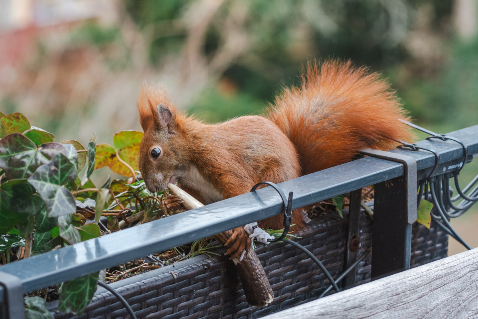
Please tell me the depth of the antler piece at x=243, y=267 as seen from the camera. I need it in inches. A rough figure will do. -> 19 inches
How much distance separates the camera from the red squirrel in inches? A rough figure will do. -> 23 inches
